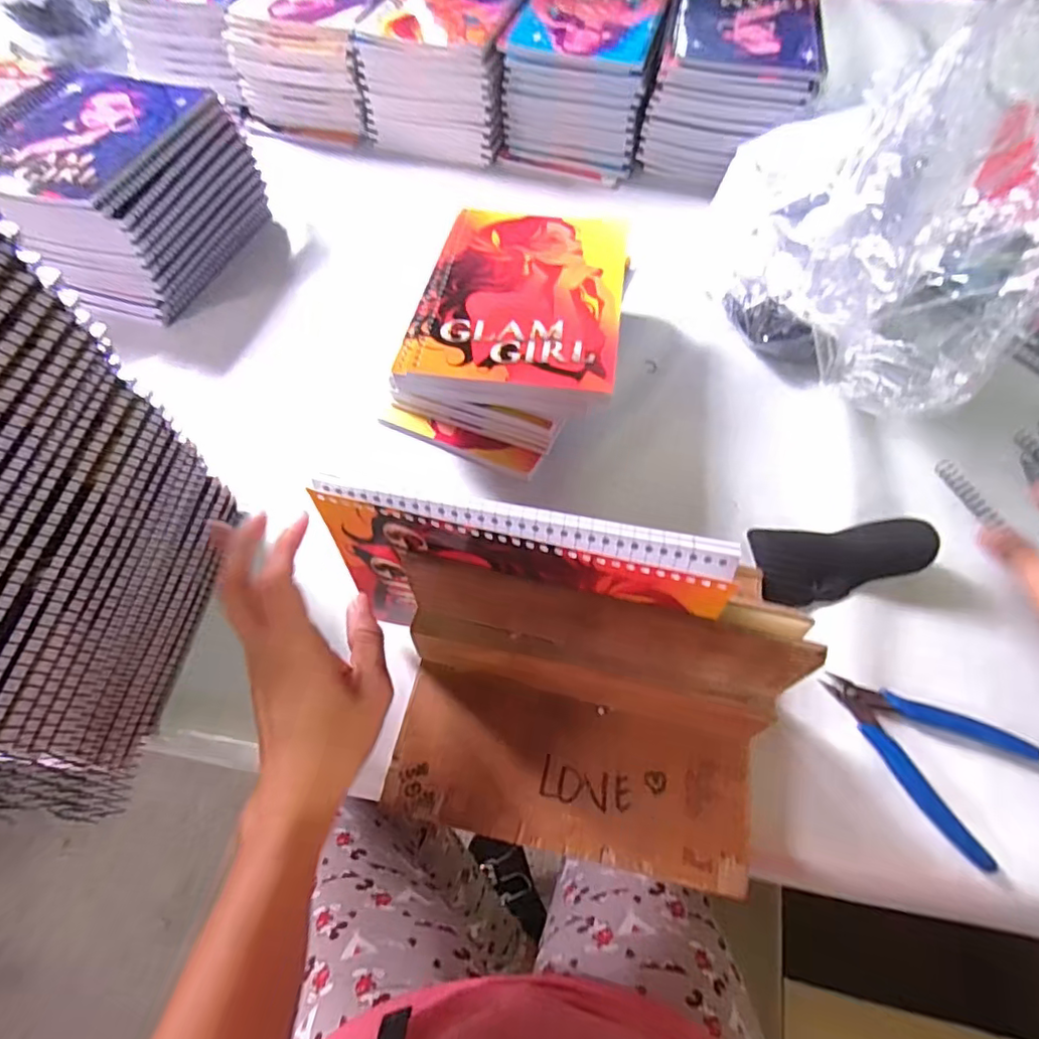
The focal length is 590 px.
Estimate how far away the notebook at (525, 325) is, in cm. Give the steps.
Opposite edges: (393, 361), (618, 361)
Real span ≈ 17.7 cm
Span in the image = 618 - 393 = 225 px
Depth = focal length * real span / span in the image = 590 * 17.7 / 225 = 46.4 cm
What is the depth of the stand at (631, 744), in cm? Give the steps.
Opposite edges: (403, 559), (823, 663)
Real span ≈ 22.8 cm
Span in the image = sqrt((823 - 403)^2 + (663 - 559)^2) = 433 px
Depth = focal length * real span / span in the image = 590 * 22.8 / 433 = 31.1 cm
